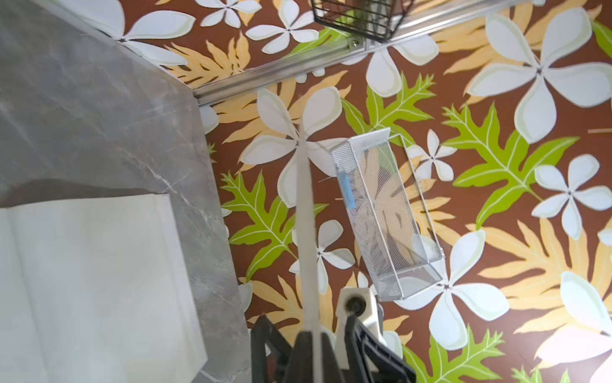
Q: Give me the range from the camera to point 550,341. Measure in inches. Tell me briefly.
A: 21.7 inches or so.
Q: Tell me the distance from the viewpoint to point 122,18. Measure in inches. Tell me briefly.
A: Its depth is about 15.6 inches.
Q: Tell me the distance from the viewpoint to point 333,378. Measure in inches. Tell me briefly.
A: That's 2.9 inches.
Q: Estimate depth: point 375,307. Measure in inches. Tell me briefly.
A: It's 10.7 inches away.
